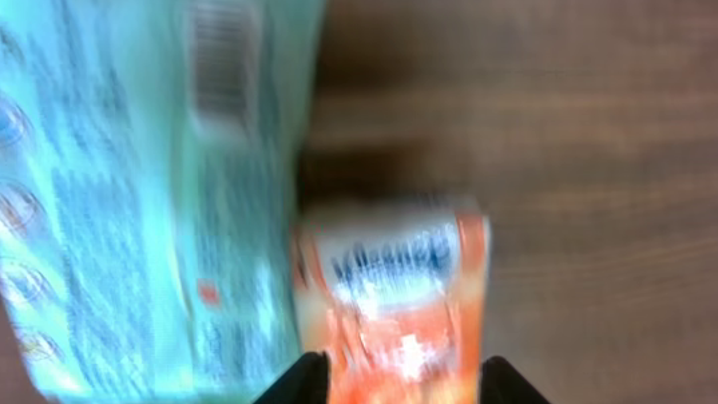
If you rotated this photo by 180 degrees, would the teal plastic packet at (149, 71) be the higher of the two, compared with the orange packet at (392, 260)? no
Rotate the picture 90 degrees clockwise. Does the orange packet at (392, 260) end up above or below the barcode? below
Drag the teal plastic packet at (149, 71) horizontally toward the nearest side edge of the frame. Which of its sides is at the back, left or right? right
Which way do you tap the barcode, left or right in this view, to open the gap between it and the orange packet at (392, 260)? left
